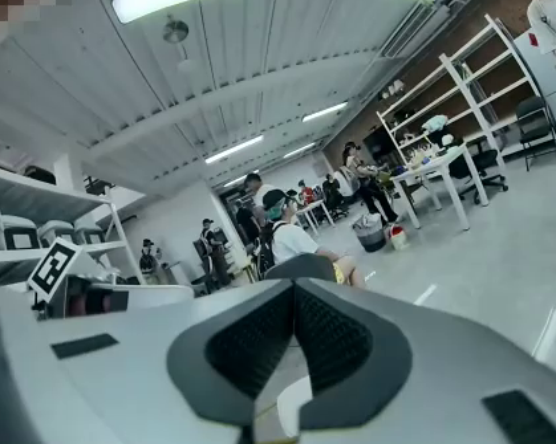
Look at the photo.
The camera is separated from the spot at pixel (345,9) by 62.1 in.
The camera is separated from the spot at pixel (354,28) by 78.2 in.
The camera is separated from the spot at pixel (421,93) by 114.8 in.
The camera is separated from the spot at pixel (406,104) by 131.8 in.
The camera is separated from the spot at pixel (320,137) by 197.2 in.
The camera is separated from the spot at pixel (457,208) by 61.9 in.
